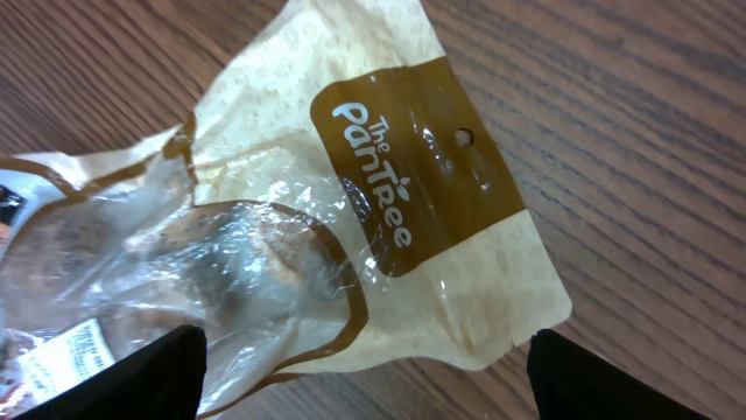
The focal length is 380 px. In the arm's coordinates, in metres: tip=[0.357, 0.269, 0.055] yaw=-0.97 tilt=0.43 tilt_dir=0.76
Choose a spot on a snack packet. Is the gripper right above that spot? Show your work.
Snack packet: pixel (307, 225)
Spot straight below the gripper: (377, 304)
Offset right in the picture ≈ -0.025 m
Offset up in the picture ≈ 0.029 m
Picture right, in the arm's axes = (cos(yaw), sin(yaw)) = (cos(-0.97), sin(-0.97)) = (0.565, -0.825)
Picture up, in the arm's axes = (-sin(yaw), cos(yaw)) = (0.825, 0.565)
Move = offset right · picture right + offset up · picture up = -0.025 · (0.565, -0.825) + 0.029 · (0.825, 0.565) = (0.010, 0.037) m
Target = tip + move = (0.357, 0.269) + (0.010, 0.037) = (0.367, 0.306) m
Distance to move = √(0.010² + 0.037²) = 0.038 m
Lined up (within 0.02 m)? 0.038 ≥ 0.02, so no
